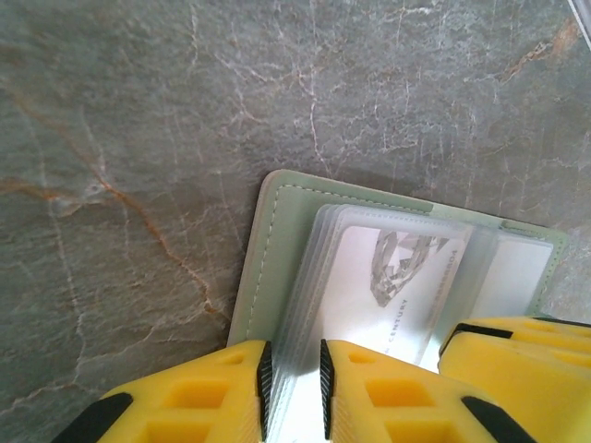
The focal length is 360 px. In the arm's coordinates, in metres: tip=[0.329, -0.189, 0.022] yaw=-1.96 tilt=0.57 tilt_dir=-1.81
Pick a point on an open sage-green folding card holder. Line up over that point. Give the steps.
Open sage-green folding card holder: at (269, 268)
Where the gripper would land: (295, 356)
Offset right in the picture ≈ -0.004 m
Offset up in the picture ≈ 0.024 m
Picture right, in the arm's axes = (cos(yaw), sin(yaw)) = (cos(-1.96), sin(-1.96)) = (-0.379, -0.925)
Picture up, in the arm's axes = (-sin(yaw), cos(yaw)) = (0.925, -0.379)
Move = offset right · picture right + offset up · picture up = -0.004 · (-0.379, -0.925) + 0.024 · (0.925, -0.379) = (0.024, -0.005) m
Goal = tip + move = (0.329, -0.189) + (0.024, -0.005) = (0.353, -0.194) m
Distance to move = √(0.024² + (-0.005)²) = 0.025 m
Lined up already (within 0.02 m)? 0.025 ≥ 0.02, so no
